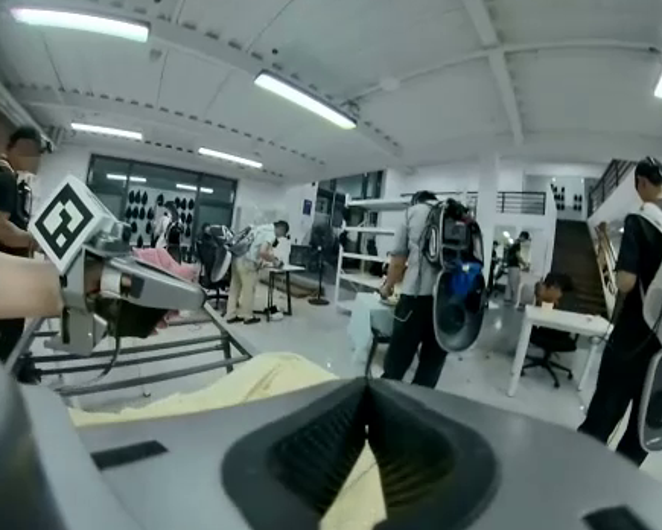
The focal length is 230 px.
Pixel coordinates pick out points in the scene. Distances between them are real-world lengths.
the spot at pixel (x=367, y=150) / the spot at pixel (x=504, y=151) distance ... 2.30 meters
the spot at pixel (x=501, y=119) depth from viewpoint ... 1.98 meters
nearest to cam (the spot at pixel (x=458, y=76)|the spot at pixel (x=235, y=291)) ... the spot at pixel (x=458, y=76)
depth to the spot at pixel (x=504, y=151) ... 2.26 meters
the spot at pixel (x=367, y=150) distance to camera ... 3.82 meters
